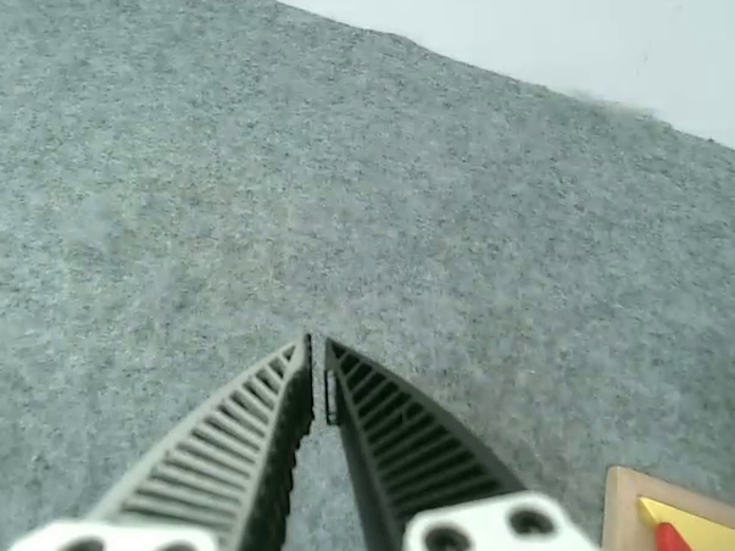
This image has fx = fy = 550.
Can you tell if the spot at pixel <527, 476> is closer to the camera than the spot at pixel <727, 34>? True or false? true
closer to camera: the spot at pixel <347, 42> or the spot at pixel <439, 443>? the spot at pixel <439, 443>
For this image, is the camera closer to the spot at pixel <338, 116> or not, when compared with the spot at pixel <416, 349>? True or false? false
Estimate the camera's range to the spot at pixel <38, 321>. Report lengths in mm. about 195mm
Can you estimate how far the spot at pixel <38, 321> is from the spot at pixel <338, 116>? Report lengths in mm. about 155mm
